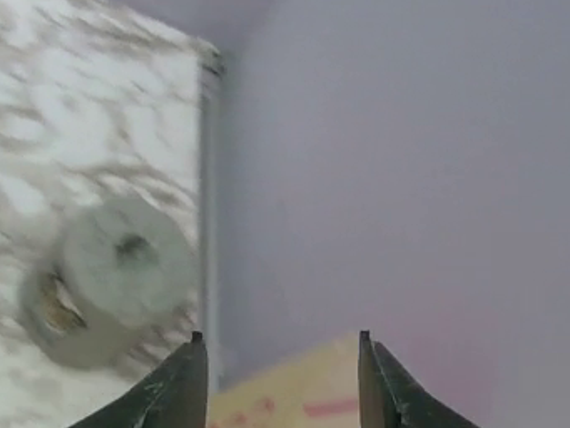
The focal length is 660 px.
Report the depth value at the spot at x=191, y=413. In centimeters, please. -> 12.2 centimeters
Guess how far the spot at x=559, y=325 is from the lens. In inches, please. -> 14.8 inches
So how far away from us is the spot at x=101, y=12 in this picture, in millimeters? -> 752 millimeters
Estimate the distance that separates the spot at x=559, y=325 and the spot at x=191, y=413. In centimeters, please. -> 31.3 centimeters
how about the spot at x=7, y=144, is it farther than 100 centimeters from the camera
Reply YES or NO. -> NO
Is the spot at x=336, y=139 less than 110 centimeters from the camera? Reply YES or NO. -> YES
